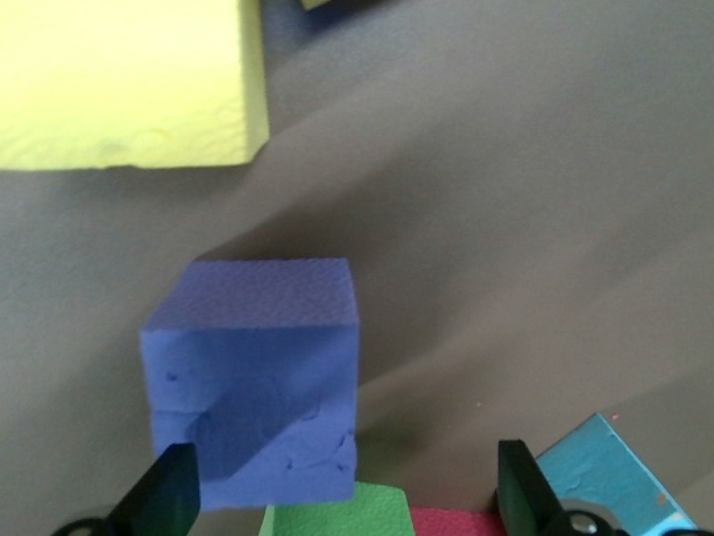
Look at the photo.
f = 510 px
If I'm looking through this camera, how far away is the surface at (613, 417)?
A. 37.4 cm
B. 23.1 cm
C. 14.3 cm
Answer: B.
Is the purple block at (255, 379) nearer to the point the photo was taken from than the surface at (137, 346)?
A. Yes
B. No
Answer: A.
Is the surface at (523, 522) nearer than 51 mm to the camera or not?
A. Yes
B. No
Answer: B.
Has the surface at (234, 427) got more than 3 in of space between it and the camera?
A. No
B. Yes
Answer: B.
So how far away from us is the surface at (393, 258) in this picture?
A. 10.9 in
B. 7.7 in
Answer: B.
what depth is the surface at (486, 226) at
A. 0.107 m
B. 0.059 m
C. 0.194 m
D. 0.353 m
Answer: C.
